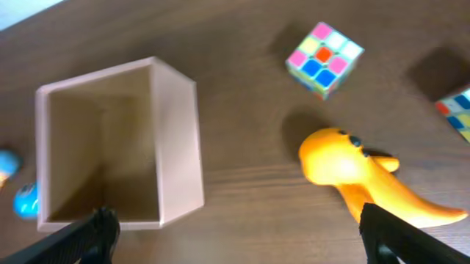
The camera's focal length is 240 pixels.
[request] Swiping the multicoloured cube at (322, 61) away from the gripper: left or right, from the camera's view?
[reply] right
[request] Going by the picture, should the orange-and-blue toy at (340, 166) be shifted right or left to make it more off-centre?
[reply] right
